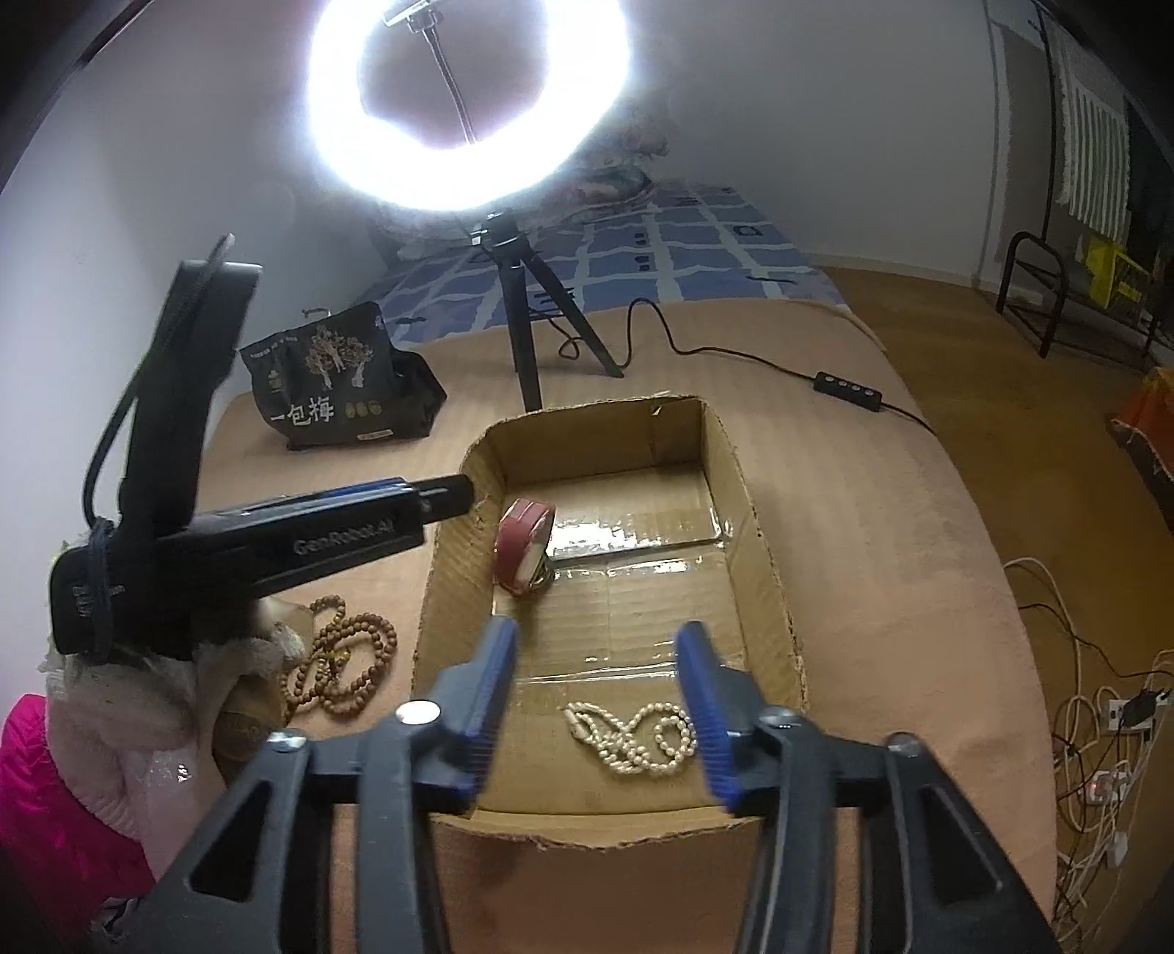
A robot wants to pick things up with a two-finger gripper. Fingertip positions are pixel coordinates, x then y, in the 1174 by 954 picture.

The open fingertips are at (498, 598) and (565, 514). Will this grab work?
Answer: Yes

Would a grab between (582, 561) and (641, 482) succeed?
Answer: No

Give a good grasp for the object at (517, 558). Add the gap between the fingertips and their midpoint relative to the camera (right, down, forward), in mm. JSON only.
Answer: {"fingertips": [[487, 596], [566, 511]], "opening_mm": 74, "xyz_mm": [-38, 25, 271]}

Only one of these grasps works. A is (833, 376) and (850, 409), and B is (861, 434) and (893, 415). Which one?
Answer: A

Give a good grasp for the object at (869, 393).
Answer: [[811, 375], [888, 408]]

